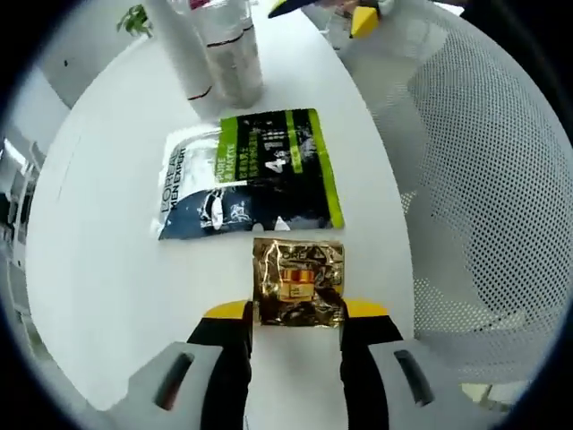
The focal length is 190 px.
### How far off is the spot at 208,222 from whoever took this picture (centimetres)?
About 13.7cm.

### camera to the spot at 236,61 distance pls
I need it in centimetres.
About 11.9cm.

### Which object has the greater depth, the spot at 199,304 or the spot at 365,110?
The spot at 365,110.

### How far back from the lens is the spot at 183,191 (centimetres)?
About 14.5cm.

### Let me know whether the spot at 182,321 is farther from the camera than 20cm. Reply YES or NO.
NO.

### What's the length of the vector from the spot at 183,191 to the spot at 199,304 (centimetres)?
About 9.5cm.

